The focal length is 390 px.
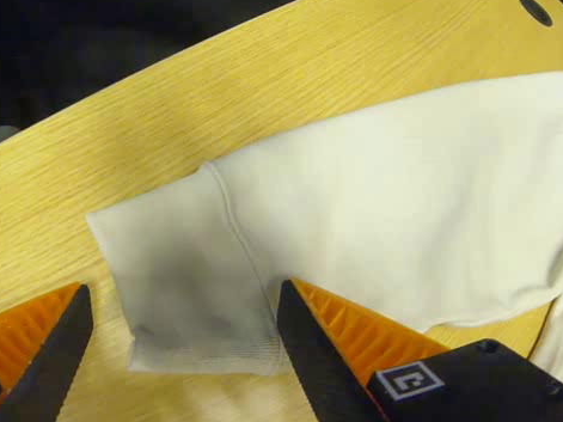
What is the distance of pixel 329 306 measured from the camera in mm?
137

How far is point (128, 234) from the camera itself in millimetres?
154

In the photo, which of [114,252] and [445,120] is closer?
[114,252]

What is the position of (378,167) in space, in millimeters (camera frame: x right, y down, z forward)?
(50, -23, 192)

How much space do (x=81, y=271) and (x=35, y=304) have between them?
0.033m

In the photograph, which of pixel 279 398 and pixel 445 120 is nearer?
pixel 279 398

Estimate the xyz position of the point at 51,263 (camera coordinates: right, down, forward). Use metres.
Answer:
(-0.095, 0.030, 0.143)

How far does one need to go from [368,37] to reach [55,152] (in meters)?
0.216

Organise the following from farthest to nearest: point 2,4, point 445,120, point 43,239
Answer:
point 2,4 > point 445,120 > point 43,239

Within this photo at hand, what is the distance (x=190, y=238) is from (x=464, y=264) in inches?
5.56

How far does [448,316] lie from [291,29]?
0.212m

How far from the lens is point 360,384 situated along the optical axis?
0.089m

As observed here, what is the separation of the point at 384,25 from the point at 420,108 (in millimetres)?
89

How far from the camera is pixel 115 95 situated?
6.82 inches

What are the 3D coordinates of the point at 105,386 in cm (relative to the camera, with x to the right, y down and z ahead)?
(-6.7, 9.0, 13.7)

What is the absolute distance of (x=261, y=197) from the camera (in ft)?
0.567

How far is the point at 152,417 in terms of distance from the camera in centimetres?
13.8

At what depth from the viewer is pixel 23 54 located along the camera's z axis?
61.9cm

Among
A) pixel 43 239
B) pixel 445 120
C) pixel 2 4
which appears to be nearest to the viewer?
pixel 43 239

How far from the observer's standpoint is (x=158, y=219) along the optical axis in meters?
0.159

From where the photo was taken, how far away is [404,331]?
118 millimetres

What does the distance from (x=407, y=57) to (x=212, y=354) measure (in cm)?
23.6

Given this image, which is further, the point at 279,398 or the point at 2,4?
the point at 2,4
